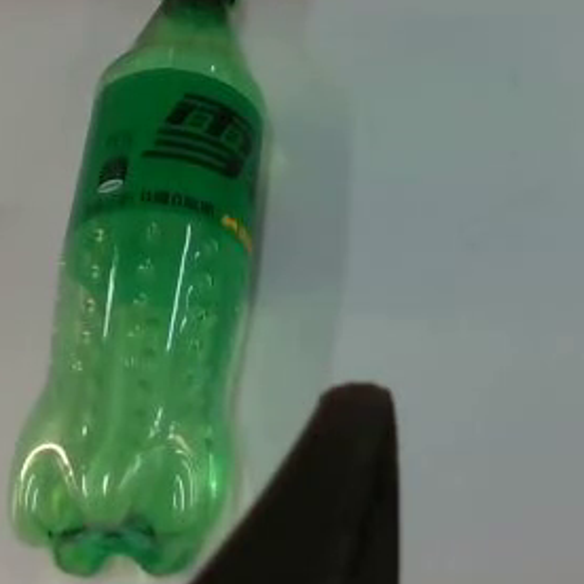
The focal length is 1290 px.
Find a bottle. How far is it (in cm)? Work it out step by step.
Location: (123, 447)
Endpoints: (65, 242), (249, 283)
Size in pixels = sqrt((249 - 65)**2 + (283 - 242)**2) = 189 px
Real size ~ 6.0 cm
Depth = focal length * real size / size in pixels = 1290 * 6.0 / 189 = 41.0 cm
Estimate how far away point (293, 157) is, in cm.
50.1
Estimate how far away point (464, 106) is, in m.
0.516
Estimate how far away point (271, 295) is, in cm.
46.2
